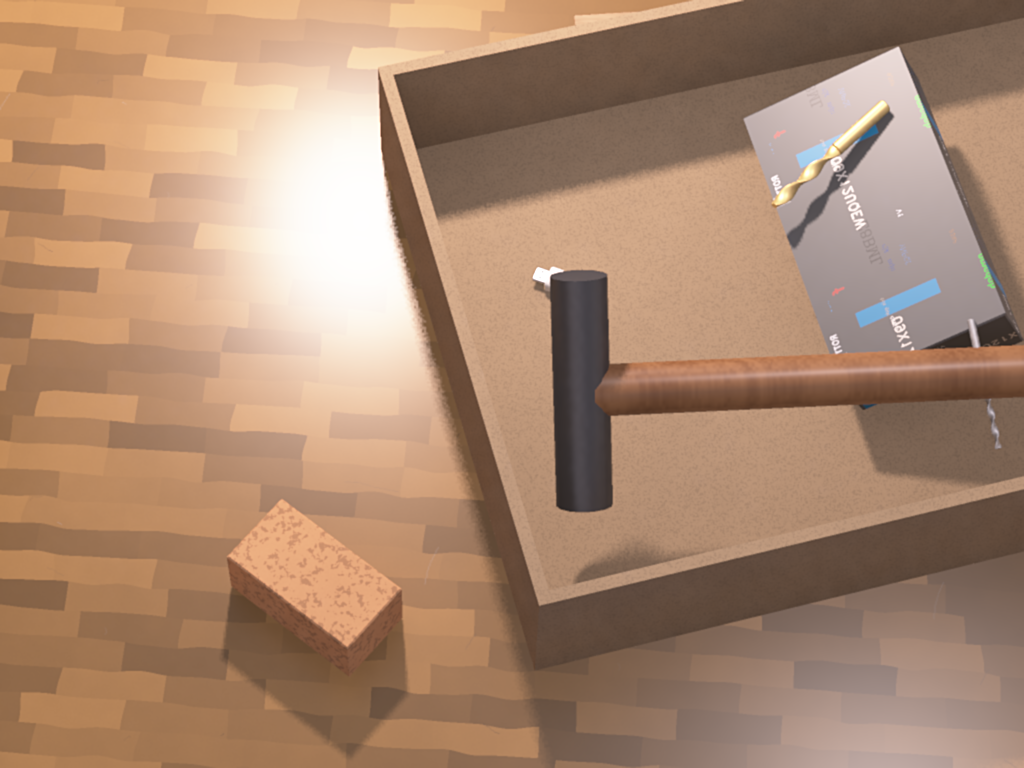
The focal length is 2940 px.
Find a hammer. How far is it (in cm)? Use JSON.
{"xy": [725, 384], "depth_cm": 136.1}
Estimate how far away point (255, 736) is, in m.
1.363
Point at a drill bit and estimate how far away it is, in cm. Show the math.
Location: (834, 151)
Edges: (773, 206), (886, 103)
Size in pixels = sqrt((886 - 773)^2 + (206 - 103)^2) = 153 px
Actual size: about 7.7 cm
Depth = focal length * actual size / size in pixels = 2940 * 7.7 / 153 = 148.0 cm
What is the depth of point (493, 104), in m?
1.497
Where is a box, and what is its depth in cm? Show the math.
Location: (881, 217)
Edges: (796, 260), (963, 192)
Size in pixels = sqrt((963 - 796)^2 + (260 - 192)^2) = 180 px
Actual size: about 8.8 cm
Depth = focal length * actual size / size in pixels = 2940 * 8.8 / 180 = 143.7 cm
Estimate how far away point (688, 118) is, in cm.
152.7
